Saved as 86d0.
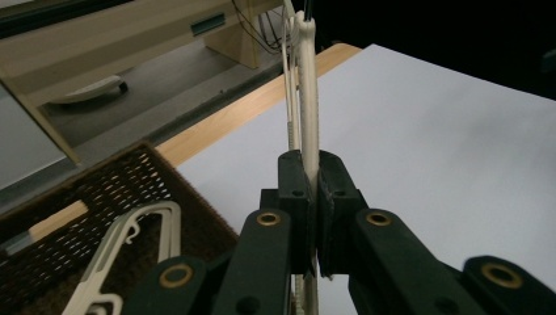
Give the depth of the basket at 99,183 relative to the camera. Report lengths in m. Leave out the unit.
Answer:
0.32
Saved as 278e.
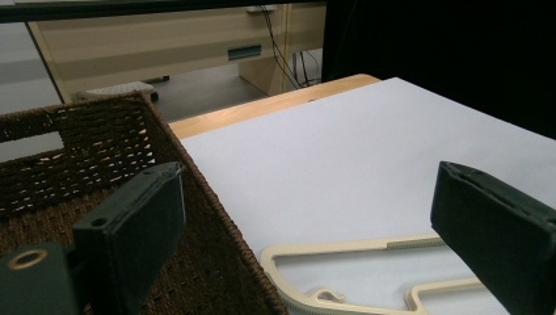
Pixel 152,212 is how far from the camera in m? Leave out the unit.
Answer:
0.07
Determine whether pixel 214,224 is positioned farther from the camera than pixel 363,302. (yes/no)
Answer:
No
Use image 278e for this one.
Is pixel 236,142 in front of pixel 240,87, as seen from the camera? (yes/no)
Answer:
Yes
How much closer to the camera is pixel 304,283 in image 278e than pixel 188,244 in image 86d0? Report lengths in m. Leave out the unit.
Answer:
0.09
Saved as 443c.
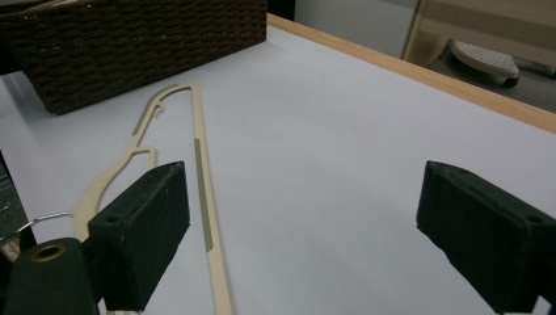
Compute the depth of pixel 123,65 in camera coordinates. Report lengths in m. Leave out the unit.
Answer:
0.39
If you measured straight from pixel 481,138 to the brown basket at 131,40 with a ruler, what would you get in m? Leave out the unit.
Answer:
0.46
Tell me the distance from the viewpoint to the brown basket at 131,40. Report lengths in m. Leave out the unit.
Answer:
0.38
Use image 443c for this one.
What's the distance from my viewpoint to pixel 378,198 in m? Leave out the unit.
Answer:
0.28
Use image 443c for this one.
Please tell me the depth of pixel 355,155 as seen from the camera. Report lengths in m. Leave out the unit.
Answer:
0.32
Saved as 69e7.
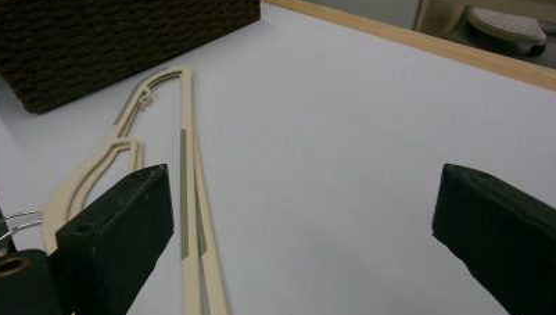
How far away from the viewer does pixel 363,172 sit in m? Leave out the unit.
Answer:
0.27
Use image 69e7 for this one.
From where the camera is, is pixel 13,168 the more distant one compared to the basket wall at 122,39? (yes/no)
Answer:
No
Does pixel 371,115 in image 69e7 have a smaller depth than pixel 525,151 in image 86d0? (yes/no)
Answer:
Yes
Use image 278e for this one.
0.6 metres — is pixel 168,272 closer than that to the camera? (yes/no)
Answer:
Yes
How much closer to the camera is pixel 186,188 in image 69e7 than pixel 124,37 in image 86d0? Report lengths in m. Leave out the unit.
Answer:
0.99
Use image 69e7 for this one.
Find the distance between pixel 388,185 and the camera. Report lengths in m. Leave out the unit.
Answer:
0.26
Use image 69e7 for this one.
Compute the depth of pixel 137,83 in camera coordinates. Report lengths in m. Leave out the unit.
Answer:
0.38
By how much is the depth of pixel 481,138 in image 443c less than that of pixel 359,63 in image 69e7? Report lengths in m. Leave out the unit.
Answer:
0.06
